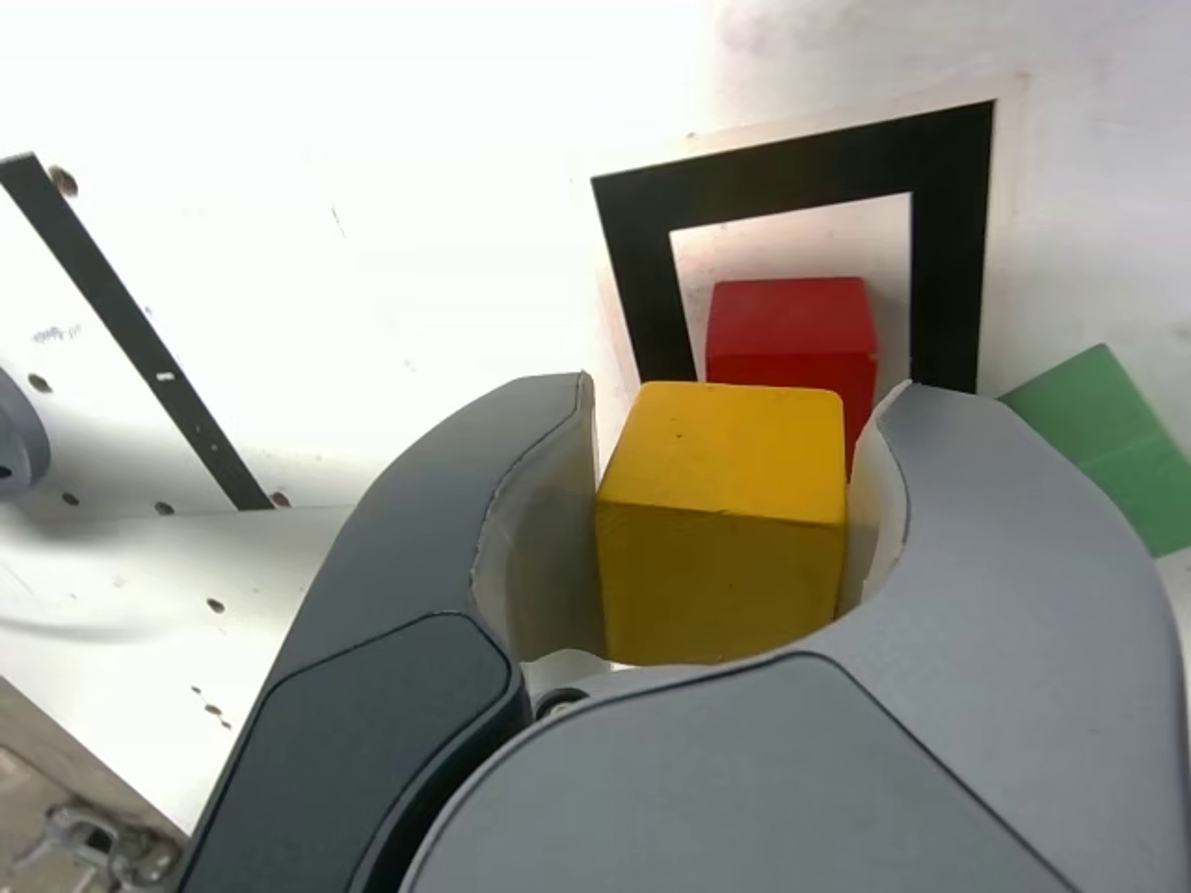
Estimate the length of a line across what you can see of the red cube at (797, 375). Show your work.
True span ≈ 3.9 cm
Edges: (708, 375), (875, 375)
Span in pixels = 875 − 708 = 167 px
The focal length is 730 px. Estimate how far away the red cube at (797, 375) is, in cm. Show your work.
Depth = focal length × true span / span in pixels = 730 × 3.9 / 167 = 17.0 cm
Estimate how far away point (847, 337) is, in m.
0.172
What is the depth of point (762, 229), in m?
0.194
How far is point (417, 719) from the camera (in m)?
0.067
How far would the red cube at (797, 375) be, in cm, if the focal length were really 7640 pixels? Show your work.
Depth = focal length × true span / span in pixels = 7640 × 3.9 / 167 = 178.4 cm
